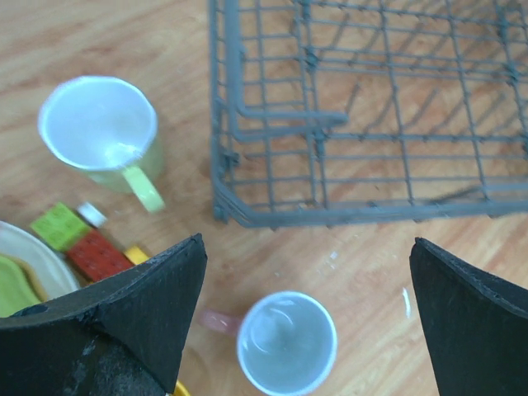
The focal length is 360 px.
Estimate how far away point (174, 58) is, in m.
0.43
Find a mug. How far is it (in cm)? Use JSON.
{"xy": [96, 119], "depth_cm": 32.5}
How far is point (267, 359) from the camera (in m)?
0.34
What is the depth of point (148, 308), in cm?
9.5
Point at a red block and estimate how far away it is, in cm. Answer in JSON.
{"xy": [99, 260], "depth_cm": 33.4}
